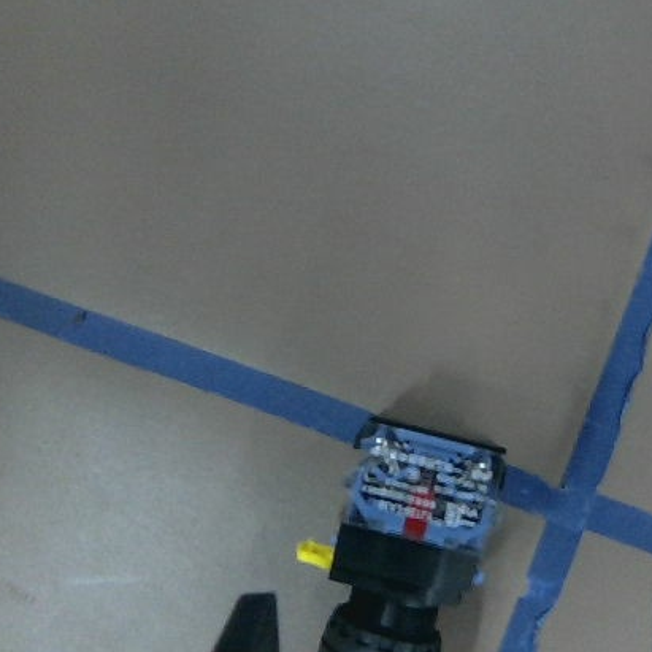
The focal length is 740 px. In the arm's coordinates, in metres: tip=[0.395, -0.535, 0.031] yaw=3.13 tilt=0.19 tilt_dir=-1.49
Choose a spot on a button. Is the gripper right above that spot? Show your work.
Button: pixel (419, 508)
Where the gripper would land: (463, 609)
Error right in the picture ≈ -0.008 m
Error up in the picture ≈ 0.024 m
Picture right, in the arm's axes = (cos(yaw), sin(yaw)) = (cos(3.13), sin(3.13)) = (-1.000, 0.012)
Picture up, in the arm's axes = (-sin(yaw), cos(yaw)) = (-0.012, -1.000)
Move = error right × picture right + error up × picture up = -0.008 × (-1.000, 0.012) + 0.024 × (-0.012, -1.000) = (0.008, -0.024) m
Target = tip + move = (0.395, -0.535) + (0.008, -0.024) = (0.403, -0.559) m
Distance to move = √(0.008² + (-0.024)²) = 0.025 m
Lined up (within 0.02 m)? 0.025 ≥ 0.02, so no
